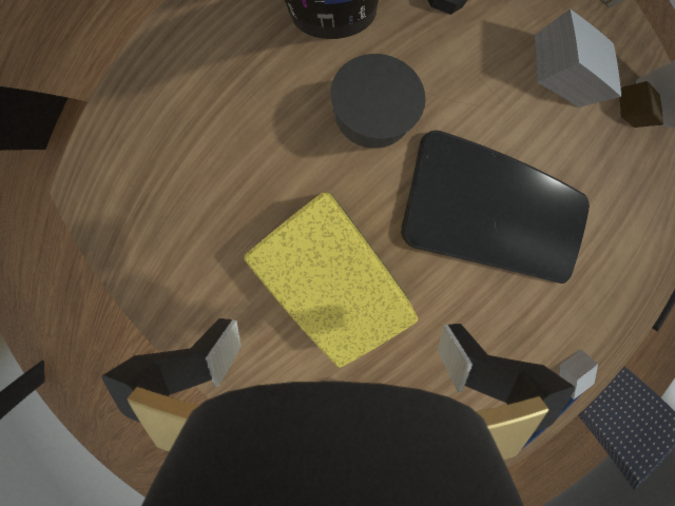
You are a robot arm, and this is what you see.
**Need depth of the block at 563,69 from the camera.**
97 mm

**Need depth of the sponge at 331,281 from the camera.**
137 mm

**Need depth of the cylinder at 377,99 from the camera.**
113 mm

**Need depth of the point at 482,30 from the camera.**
122 mm

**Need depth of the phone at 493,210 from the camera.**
145 mm

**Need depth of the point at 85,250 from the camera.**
175 mm

